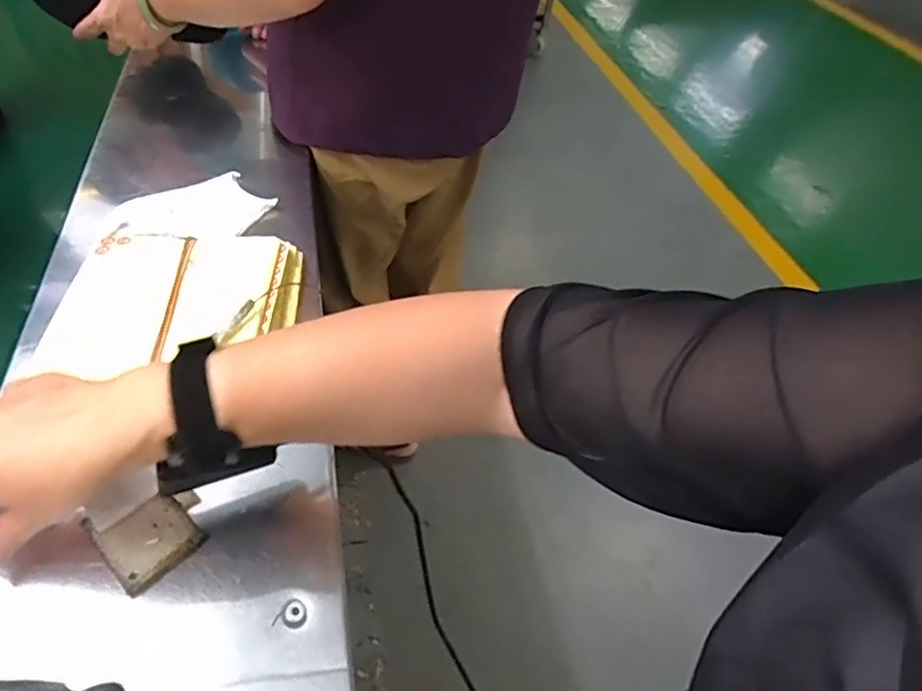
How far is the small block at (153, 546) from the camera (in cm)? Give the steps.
Edges: (92, 540), (197, 499)
Real size: about 6.9 cm
Apparent size = sqrt((197 - 92)^2 + (540 - 499)^2) = 113 px
Focal length: about 610 px
Distance from the camera = focal length * real size / apparent size = 610 * 6.9 / 113 = 37.2 cm
